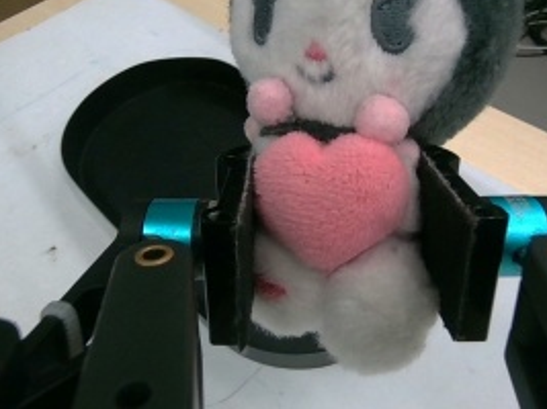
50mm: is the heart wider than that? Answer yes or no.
No

